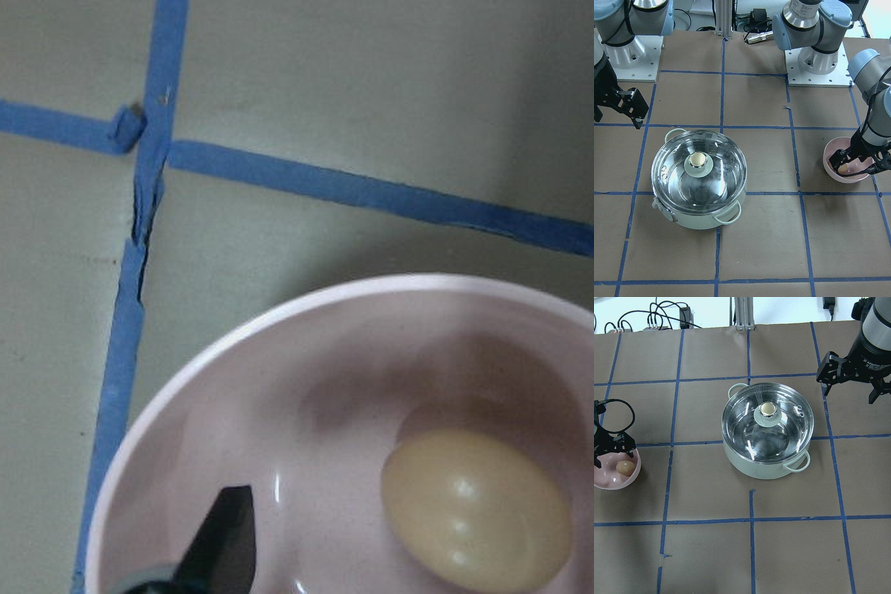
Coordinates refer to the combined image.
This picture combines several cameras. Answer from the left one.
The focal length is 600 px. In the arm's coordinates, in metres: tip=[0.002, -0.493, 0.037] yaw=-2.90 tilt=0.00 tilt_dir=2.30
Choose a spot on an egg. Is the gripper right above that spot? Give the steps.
Egg: at (475, 508)
Going straight down, the gripper lands at: (430, 481)
Gap right in the image ≈ 0.012 m
Gap up in the image ≈ -0.006 m
Image right, in the arm's axes = (cos(yaw), sin(yaw)) = (cos(-2.90), sin(-2.90)) = (-0.971, -0.239)
Image up, in the arm's axes = (-sin(yaw), cos(yaw)) = (0.239, -0.971)
Move = gap right · image right + gap up · image up = 0.012 · (-0.971, -0.239) + (-0.006) · (0.239, -0.971) = (-0.013, 0.003) m
New position = tip + move = (0.002, -0.493) + (-0.013, 0.003) = (-0.011, -0.490) m
Distance to move = √((-0.013)² + 0.003²) = 0.013 m
Lined up (within 0.02 m)? 0.013 < 0.02, so yes
